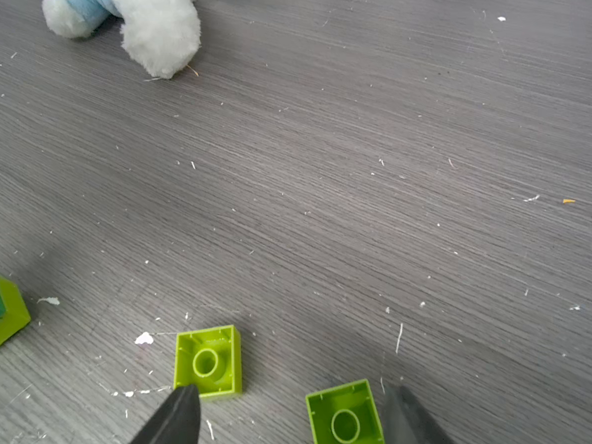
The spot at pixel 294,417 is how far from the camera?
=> 180 mm
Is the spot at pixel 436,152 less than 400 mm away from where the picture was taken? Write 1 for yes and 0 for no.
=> 1
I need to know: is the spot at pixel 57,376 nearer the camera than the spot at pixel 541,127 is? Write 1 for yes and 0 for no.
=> 1
